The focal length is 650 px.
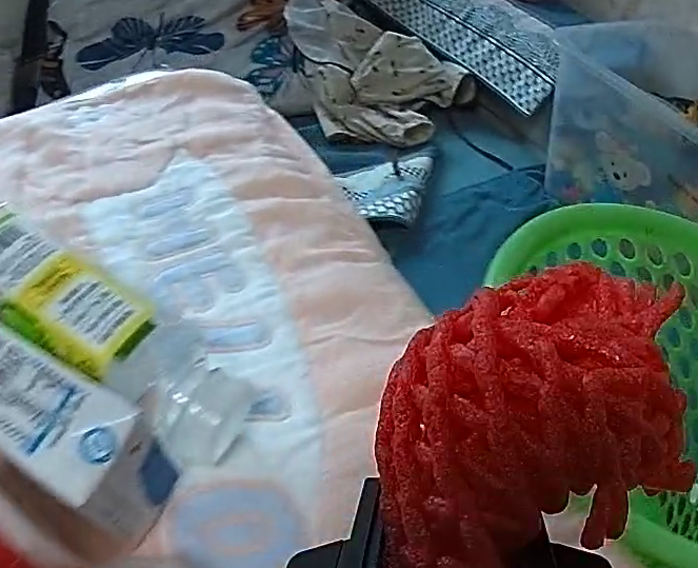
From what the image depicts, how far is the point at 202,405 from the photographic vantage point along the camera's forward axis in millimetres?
263

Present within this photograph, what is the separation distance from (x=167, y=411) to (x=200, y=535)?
55 mm

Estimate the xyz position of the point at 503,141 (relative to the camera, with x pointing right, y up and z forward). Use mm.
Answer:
(257, 244, 1063)

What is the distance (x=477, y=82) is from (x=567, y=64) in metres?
0.278

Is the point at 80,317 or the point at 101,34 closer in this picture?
the point at 80,317

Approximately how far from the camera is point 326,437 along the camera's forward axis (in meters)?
0.292

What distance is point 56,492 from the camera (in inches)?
8.03

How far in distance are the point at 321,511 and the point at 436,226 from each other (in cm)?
65.6

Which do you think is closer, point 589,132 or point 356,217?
point 356,217

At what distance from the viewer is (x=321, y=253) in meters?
0.381

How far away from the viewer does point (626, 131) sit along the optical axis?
30.33 inches

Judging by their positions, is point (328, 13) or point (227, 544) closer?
point (227, 544)

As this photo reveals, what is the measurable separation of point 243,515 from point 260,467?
2.5 cm

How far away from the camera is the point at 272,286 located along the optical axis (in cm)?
36.2

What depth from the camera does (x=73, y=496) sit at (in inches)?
7.96

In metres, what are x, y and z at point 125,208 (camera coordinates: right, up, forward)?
(-0.149, 0.052, 0.414)

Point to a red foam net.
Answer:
[507,422]

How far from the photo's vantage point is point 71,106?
0.517 meters
